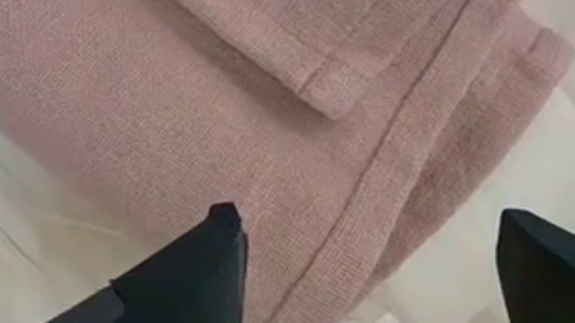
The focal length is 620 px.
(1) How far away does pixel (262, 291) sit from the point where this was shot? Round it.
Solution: The depth is 17cm.
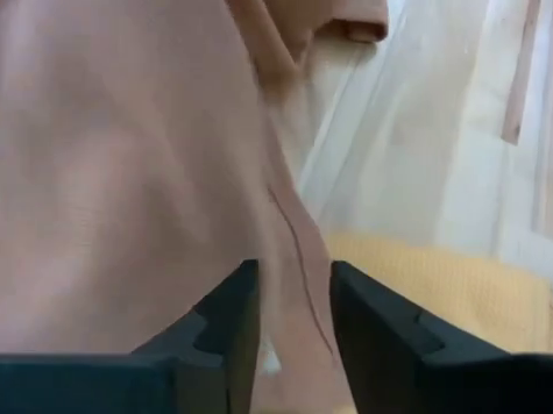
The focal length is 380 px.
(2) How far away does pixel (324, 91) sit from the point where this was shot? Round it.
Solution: The depth is 26cm.
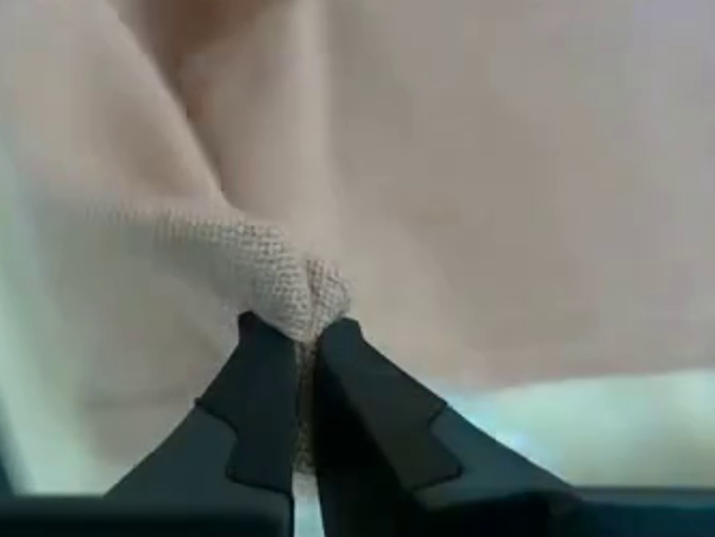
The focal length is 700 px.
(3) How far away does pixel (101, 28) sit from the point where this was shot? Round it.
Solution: The depth is 19cm.
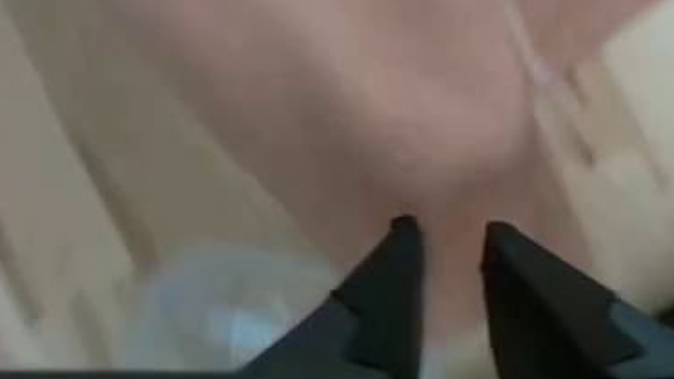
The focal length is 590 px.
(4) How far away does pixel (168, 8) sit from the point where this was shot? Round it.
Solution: The depth is 23cm.
